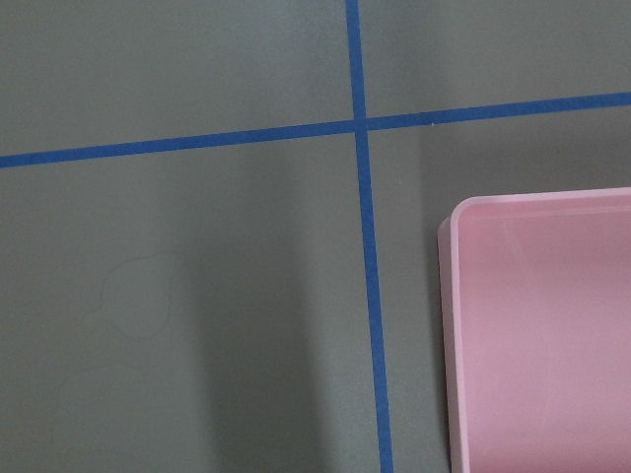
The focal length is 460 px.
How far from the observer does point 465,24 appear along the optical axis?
357mm

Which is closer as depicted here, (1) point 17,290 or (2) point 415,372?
(2) point 415,372

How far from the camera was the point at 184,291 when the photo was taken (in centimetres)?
38.1

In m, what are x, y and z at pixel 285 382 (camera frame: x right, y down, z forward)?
(-0.026, 0.121, 0.374)

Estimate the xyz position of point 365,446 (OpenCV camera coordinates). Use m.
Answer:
(0.039, 0.171, 0.368)

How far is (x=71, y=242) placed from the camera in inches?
15.36

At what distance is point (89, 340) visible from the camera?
15.34 inches

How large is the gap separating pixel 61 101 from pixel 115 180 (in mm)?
84

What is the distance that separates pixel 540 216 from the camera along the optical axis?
13.80 inches

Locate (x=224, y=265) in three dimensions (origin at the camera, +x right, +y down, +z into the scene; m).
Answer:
(-0.077, 0.025, 0.378)

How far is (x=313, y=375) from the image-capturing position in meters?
0.37

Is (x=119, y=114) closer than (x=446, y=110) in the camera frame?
No

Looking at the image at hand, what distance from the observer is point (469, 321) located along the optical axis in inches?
14.01

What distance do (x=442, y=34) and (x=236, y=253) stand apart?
240 mm

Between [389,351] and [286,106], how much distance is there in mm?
215

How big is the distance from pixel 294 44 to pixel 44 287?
0.969 feet

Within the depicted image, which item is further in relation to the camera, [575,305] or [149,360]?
[149,360]

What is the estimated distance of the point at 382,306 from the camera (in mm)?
366

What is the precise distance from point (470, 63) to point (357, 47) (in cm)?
9.0

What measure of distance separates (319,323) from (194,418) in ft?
0.44

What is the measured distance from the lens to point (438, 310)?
0.36 metres
